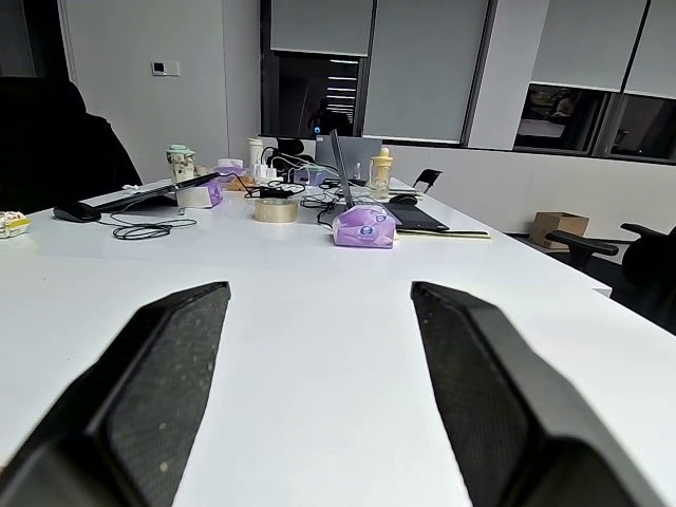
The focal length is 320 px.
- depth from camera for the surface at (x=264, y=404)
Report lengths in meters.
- Approx. 0.252 meters
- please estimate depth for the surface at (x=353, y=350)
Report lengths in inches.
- Approx. 12.8 inches
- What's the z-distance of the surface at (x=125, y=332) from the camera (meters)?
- Approx. 0.068 meters
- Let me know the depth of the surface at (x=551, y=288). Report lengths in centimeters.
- Approx. 50.9 centimeters
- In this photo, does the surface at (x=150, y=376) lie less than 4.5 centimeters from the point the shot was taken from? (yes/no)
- No
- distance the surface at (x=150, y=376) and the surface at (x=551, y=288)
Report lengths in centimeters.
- Approx. 59.2 centimeters
